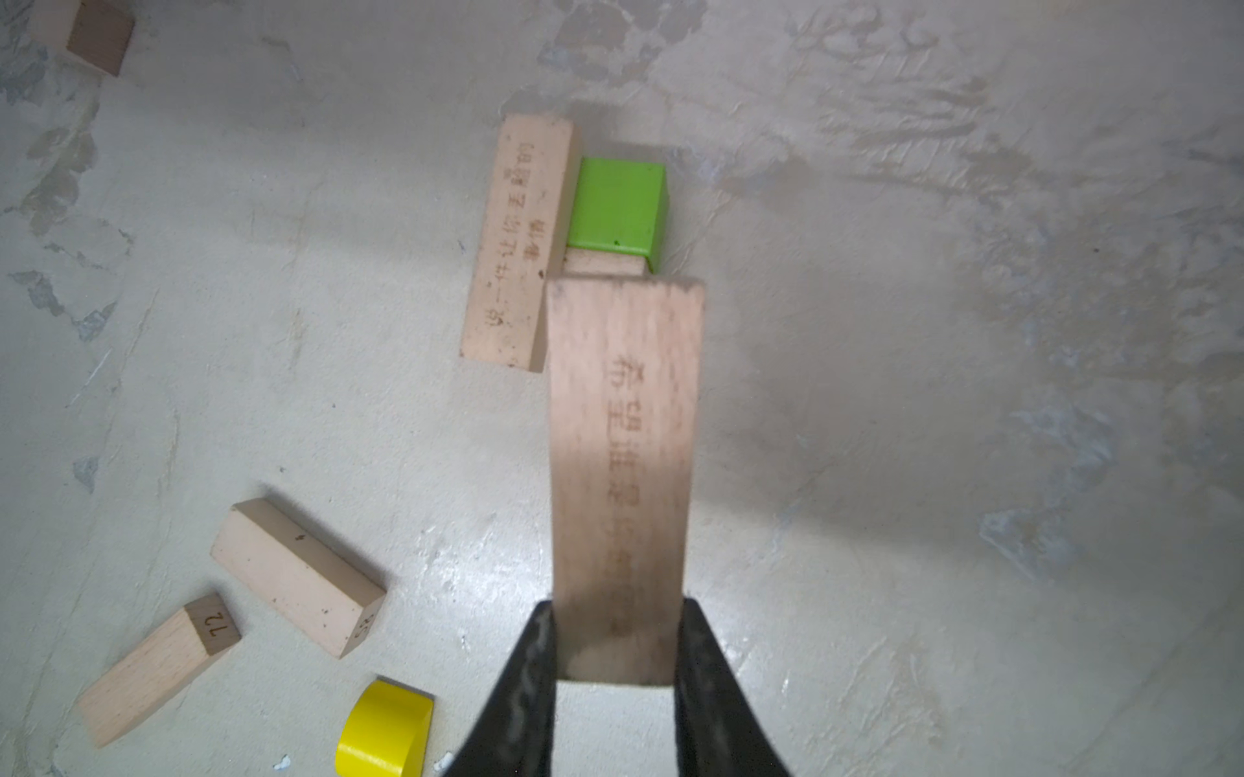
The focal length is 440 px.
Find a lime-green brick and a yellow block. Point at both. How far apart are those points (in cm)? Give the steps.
Lime-green brick: pixel (619, 195), depth: about 14.8 cm
Yellow block: pixel (382, 746), depth: about 17.3 cm
Gap in the image plane: about 21.5 cm
Depth gap = 17.3 - 14.8 = 2.5 cm
Distance = sqrt(gap in the image plane^2 + depth gap^2) = sqrt(21.5^2 + 2.5^2) = 21.6 cm
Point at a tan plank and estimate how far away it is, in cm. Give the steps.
Position in the image: (624, 325)
Edge pixels: (614, 682), (626, 279)
Apparent size = sqrt((626 - 614)^2 + (682 - 279)^2) = 403 px
True size: about 6.8 cm
Distance from the camera = focal length * true size / apparent size = 440 * 6.8 / 403 = 7.4 cm
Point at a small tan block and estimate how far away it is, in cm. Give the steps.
Position in the image: (269, 554)
Edge pixels: (225, 520), (368, 631)
Apparent size = sqrt((368 - 225)^2 + (631 - 520)^2) = 181 px
True size: about 7.7 cm
Distance from the camera = focal length * true size / apparent size = 440 * 7.7 / 181 = 18.7 cm
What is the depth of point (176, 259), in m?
0.215
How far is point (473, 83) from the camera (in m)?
0.191
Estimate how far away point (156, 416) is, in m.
0.214
